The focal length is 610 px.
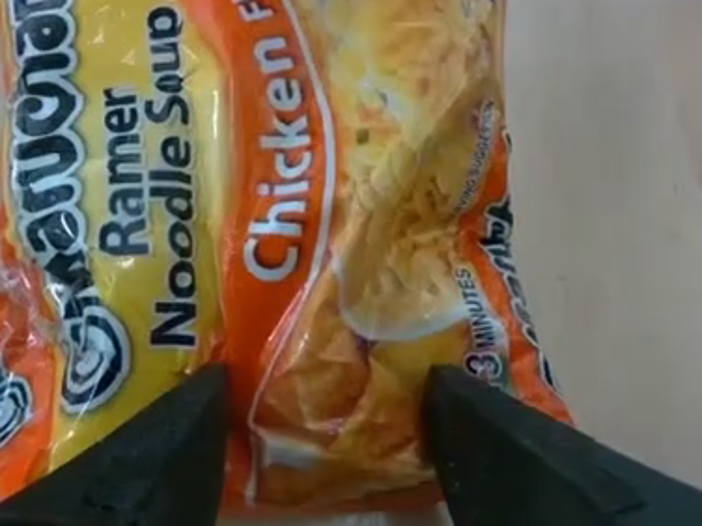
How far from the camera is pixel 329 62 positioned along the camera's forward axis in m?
0.11

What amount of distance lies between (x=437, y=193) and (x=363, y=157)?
0.053 feet

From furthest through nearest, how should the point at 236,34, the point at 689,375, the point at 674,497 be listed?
the point at 689,375
the point at 236,34
the point at 674,497

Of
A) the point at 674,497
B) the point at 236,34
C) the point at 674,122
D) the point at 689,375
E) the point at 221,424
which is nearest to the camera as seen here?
the point at 674,497

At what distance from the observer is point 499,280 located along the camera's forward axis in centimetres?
12.0

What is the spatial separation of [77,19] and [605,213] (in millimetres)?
130

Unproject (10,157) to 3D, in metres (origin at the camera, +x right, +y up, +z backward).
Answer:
(-0.065, 0.020, -0.109)

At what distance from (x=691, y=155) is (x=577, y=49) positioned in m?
0.04

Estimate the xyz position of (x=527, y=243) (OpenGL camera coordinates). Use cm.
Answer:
(4.2, 0.5, -15.3)

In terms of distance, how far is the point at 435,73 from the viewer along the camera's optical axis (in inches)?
4.48

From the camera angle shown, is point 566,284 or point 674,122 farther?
point 674,122

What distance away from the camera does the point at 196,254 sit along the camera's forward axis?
0.343 feet

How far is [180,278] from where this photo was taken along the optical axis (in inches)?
4.05

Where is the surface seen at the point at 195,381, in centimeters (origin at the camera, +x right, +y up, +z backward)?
(-2.5, -1.9, -9.3)

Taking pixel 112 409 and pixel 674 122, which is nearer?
pixel 112 409

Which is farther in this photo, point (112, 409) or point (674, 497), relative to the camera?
point (112, 409)

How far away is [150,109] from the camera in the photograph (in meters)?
0.11

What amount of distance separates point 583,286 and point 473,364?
0.05m

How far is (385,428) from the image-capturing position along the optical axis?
0.10 m

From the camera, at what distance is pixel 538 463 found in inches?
2.84

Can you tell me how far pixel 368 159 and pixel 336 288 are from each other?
0.02 m

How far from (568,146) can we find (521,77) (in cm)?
2.6

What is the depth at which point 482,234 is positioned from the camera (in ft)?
0.40
